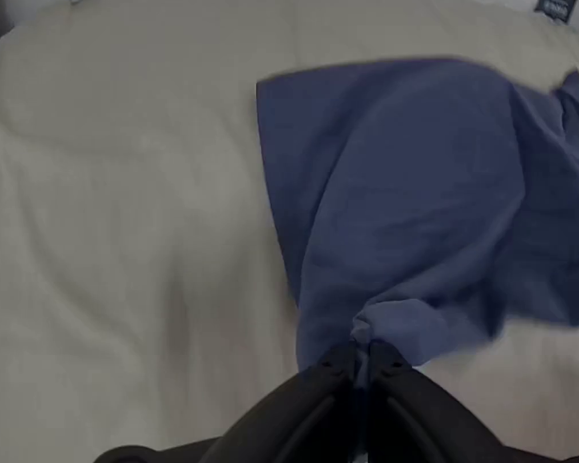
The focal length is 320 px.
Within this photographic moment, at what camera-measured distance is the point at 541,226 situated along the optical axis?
226 mm

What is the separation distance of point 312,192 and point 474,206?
130 millimetres

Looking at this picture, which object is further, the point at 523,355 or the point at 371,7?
the point at 371,7

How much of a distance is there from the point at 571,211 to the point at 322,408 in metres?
0.299

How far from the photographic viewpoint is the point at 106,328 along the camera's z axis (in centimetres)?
20.7

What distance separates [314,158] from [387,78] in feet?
0.390

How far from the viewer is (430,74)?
27.7cm

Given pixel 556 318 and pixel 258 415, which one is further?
pixel 556 318

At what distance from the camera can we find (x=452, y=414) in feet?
0.206

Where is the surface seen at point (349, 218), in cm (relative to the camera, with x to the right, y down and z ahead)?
(4.1, -0.9, 22.0)

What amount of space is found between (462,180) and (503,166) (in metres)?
0.057

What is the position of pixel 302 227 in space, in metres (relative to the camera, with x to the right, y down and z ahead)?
(0.009, -0.003, 0.236)

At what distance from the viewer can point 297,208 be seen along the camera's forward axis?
24.6 cm

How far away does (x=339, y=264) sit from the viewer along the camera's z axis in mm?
203

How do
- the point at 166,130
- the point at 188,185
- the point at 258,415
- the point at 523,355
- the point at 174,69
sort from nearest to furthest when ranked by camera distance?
the point at 258,415
the point at 523,355
the point at 188,185
the point at 166,130
the point at 174,69

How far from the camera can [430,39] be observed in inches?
17.07

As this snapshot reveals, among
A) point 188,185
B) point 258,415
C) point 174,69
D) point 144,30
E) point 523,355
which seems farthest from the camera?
point 144,30

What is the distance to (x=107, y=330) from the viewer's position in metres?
0.207

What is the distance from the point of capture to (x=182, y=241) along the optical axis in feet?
0.791

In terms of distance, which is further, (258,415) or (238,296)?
(238,296)

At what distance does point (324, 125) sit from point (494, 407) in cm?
25.9

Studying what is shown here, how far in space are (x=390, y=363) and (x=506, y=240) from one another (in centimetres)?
20.1

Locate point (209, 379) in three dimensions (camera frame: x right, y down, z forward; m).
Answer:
(-0.054, 0.092, 0.190)
